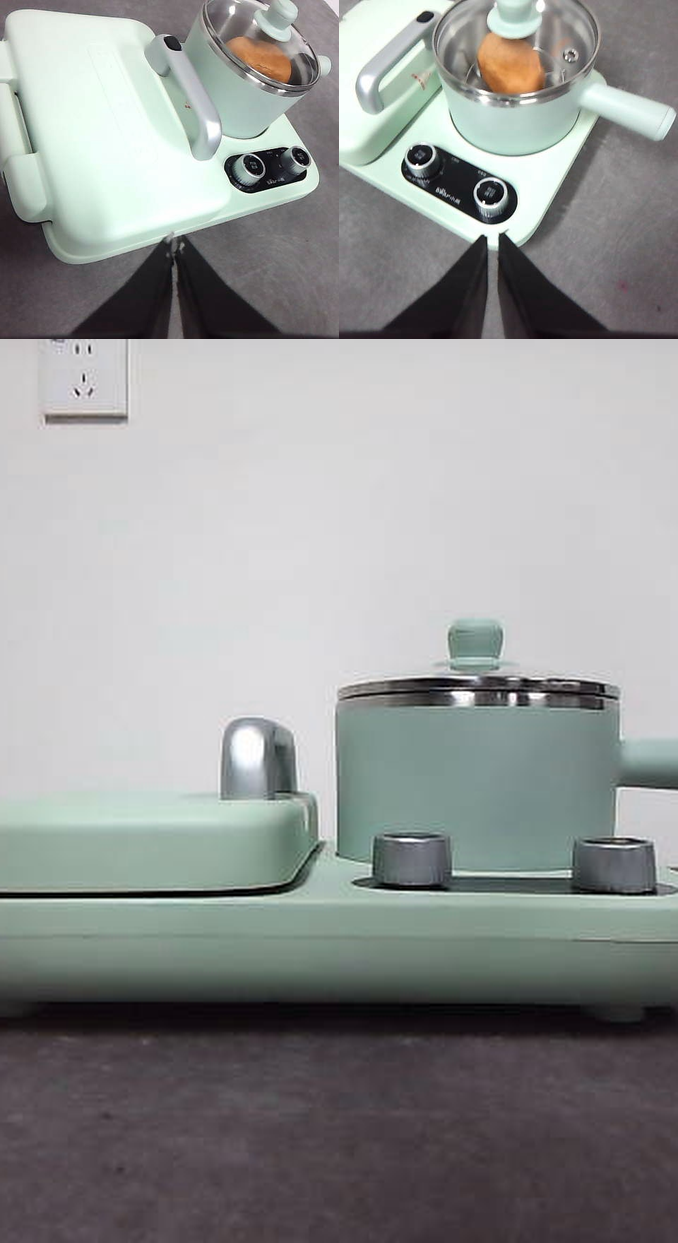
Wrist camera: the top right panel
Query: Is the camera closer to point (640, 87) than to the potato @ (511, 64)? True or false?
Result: false
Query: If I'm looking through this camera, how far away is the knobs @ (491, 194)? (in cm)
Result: 30.3
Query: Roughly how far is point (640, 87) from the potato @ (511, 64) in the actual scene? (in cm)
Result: 25.0
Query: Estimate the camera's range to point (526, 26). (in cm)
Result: 28.3
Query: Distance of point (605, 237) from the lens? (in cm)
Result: 35.9
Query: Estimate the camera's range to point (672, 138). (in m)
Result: 0.423
